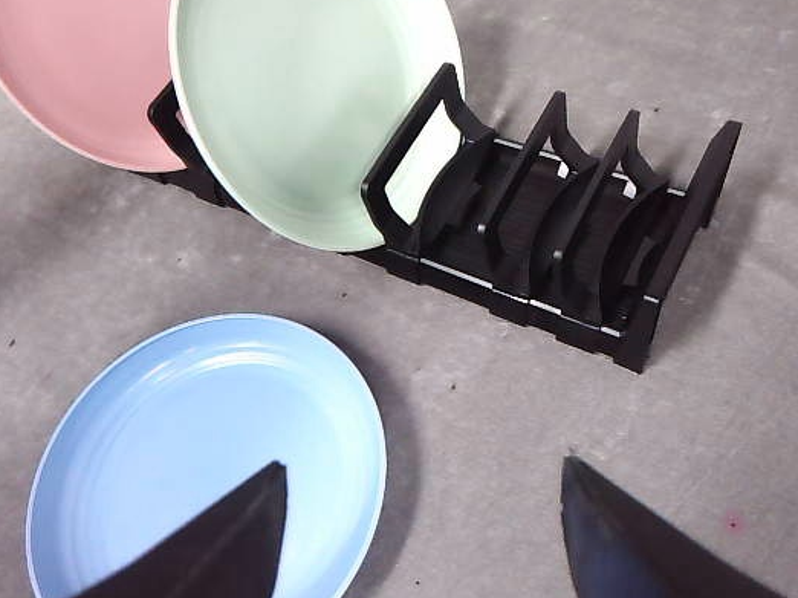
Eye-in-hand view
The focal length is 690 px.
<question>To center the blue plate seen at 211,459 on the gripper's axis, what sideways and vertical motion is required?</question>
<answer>left by 12.0 cm and down by 14.6 cm</answer>
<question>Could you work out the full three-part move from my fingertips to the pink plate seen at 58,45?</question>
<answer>left by 23.1 cm, up by 7.4 cm and forward by 37.2 cm</answer>
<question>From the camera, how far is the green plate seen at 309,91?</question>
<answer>~40.6 cm</answer>
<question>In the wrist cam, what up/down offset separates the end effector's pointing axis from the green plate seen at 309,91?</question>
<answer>up by 4.9 cm</answer>
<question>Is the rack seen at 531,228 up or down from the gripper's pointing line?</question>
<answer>down</answer>
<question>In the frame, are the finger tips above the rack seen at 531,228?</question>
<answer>no</answer>
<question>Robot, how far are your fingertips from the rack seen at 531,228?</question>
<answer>~31.0 cm</answer>
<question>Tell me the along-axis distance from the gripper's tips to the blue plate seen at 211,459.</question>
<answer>~23.5 cm</answer>
